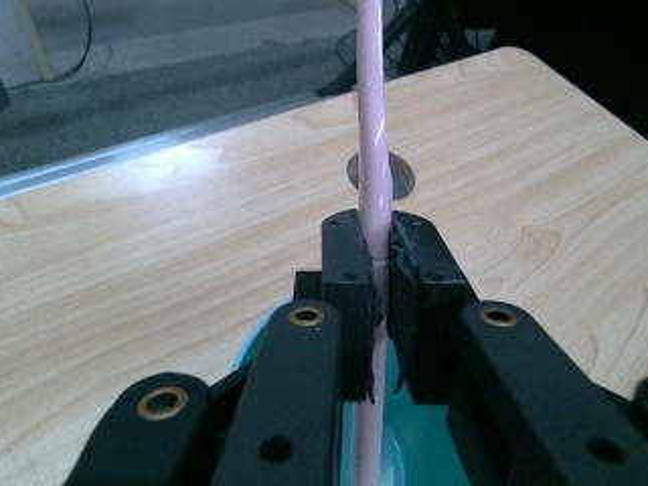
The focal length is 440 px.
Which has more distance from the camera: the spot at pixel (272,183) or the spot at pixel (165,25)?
The spot at pixel (165,25)

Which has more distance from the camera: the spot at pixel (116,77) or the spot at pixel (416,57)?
The spot at pixel (416,57)

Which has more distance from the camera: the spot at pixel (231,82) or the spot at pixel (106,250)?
The spot at pixel (231,82)

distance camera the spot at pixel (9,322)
22 centimeters

